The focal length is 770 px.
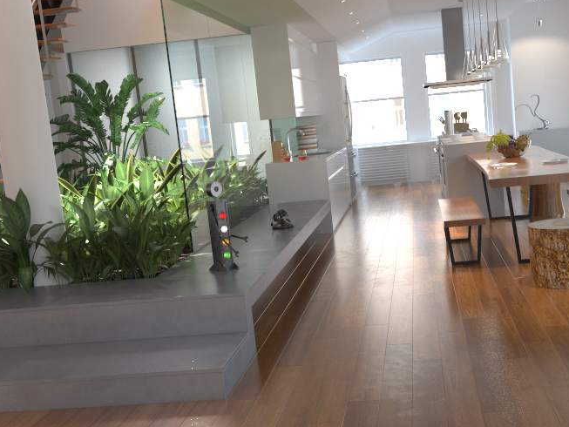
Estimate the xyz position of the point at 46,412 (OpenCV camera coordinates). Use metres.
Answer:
(-1.13, 0.95, 3.74)

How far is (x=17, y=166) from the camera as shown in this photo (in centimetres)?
496

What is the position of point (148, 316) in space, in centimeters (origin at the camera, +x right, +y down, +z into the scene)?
(-74, 56, 428)

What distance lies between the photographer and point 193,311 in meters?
4.23

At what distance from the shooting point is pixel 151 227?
537 centimetres

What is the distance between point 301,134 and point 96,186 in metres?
4.11

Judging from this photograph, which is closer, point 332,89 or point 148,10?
point 148,10

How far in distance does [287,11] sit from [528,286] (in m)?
3.67

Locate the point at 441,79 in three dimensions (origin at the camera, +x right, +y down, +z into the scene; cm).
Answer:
(268, -229, 1310)

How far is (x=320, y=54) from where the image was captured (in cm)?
1068

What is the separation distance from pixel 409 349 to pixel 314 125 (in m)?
6.35

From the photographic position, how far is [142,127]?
7930 mm

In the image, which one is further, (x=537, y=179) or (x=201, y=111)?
(x=201, y=111)

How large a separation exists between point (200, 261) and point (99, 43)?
479 cm

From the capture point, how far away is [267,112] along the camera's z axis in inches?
330

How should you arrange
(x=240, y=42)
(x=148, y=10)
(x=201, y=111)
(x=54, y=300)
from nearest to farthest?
(x=54, y=300)
(x=201, y=111)
(x=240, y=42)
(x=148, y=10)

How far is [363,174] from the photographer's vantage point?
1330 centimetres

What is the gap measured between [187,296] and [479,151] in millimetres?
4972

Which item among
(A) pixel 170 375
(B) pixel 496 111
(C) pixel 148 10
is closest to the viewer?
(A) pixel 170 375

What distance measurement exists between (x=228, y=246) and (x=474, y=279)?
1884 millimetres

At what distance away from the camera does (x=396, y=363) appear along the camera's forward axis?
12.6 feet

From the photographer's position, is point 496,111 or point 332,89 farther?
point 496,111

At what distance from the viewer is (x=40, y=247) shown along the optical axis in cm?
503
